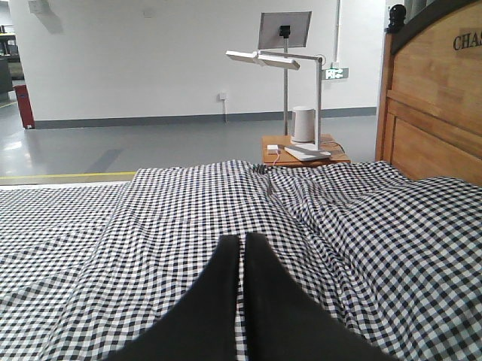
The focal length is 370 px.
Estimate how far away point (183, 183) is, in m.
1.28
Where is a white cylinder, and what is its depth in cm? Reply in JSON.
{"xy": [303, 124], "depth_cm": 191.7}
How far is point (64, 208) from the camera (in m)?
1.32
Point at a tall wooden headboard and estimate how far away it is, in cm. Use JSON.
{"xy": [433, 113], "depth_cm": 113.7}
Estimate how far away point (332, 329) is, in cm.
6.9
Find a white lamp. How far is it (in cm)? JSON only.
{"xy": [290, 60], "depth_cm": 142.6}
